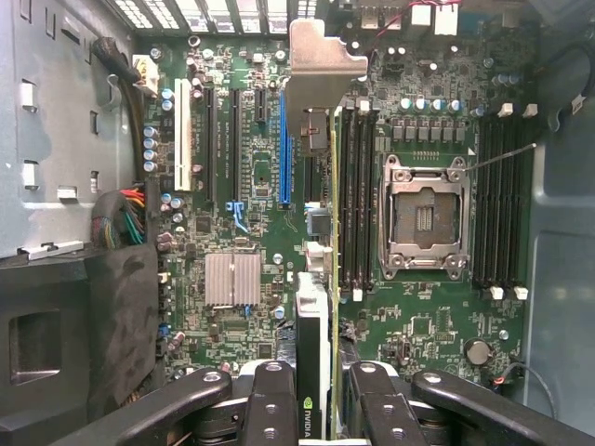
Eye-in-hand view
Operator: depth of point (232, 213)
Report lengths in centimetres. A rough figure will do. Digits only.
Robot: 30
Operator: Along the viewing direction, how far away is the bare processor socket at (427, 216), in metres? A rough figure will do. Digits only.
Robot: 0.30
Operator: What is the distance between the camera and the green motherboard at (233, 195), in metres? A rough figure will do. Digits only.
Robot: 0.30
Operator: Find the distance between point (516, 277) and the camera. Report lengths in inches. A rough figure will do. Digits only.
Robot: 12
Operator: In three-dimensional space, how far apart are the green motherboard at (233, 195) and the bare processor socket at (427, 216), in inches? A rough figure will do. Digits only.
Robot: 6
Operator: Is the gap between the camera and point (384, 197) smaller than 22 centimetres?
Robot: Nope
